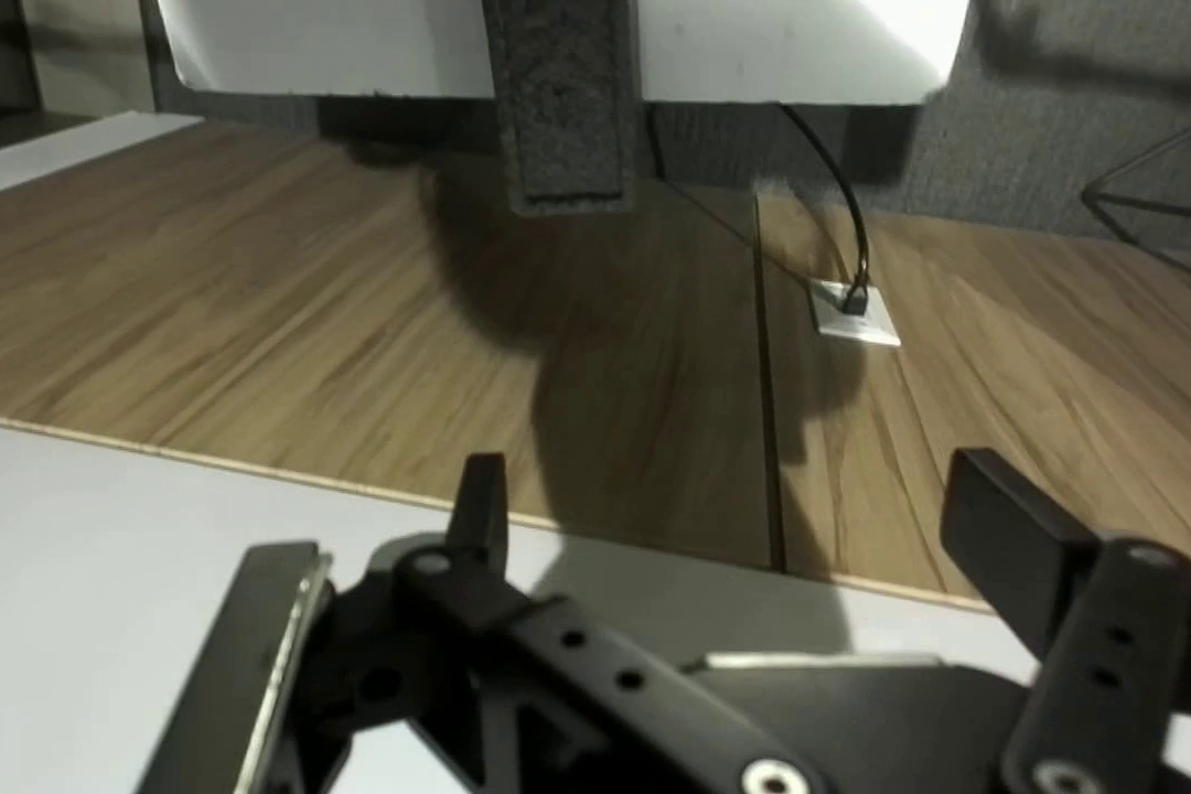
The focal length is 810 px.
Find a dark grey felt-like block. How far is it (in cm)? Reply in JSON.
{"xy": [564, 45], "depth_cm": 27.7}
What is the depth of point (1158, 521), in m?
0.562
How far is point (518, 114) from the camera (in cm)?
29.1
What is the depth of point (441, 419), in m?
0.618
